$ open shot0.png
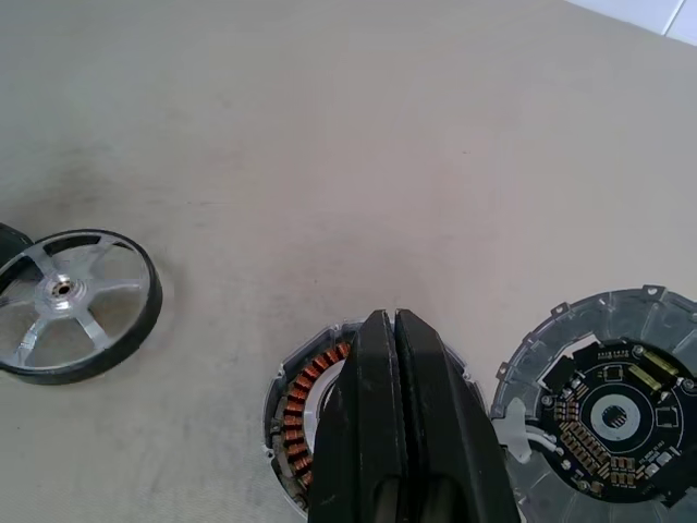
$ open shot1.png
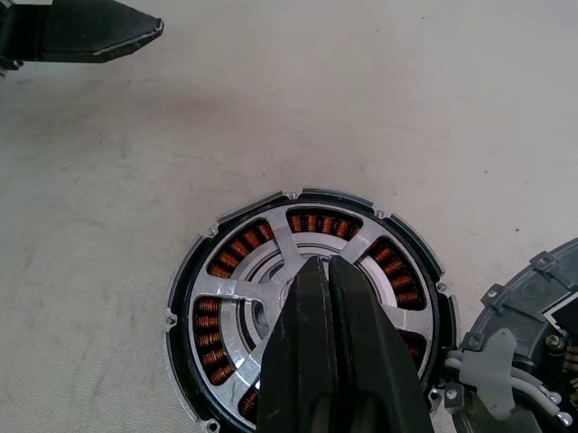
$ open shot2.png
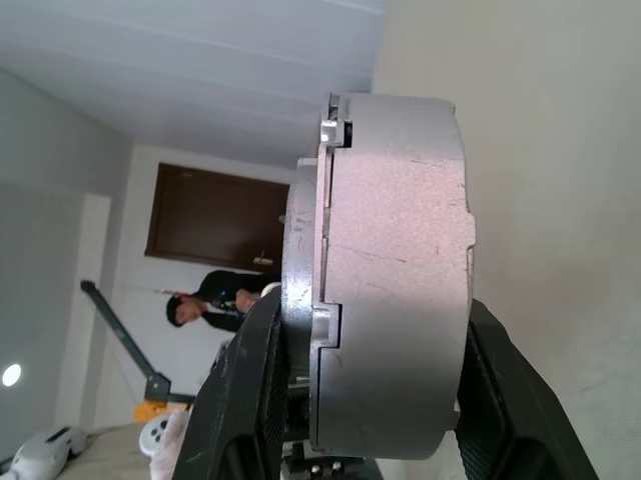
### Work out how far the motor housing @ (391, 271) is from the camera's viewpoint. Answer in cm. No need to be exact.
About 7 centimetres.

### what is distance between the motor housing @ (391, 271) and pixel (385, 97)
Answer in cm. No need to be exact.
About 4 centimetres.

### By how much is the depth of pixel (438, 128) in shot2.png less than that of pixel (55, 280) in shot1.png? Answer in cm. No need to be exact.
7 centimetres.

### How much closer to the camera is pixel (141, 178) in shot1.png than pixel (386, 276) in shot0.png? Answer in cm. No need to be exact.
7 centimetres.

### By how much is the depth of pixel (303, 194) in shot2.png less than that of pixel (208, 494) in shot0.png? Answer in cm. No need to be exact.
9 centimetres.

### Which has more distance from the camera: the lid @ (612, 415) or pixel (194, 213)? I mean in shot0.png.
Pixel (194, 213).

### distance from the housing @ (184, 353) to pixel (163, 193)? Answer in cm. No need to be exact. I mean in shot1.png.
About 9 centimetres.

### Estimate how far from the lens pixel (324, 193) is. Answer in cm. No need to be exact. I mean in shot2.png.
About 7 centimetres.

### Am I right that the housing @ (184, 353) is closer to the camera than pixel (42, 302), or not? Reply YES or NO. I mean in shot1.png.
YES.

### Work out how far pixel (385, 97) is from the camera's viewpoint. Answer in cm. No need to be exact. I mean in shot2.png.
About 9 centimetres.

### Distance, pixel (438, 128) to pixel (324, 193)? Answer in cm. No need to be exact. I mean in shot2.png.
About 3 centimetres.

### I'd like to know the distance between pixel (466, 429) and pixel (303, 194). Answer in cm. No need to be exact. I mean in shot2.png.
About 6 centimetres.

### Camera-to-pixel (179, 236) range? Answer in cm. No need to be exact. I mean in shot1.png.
About 16 centimetres.

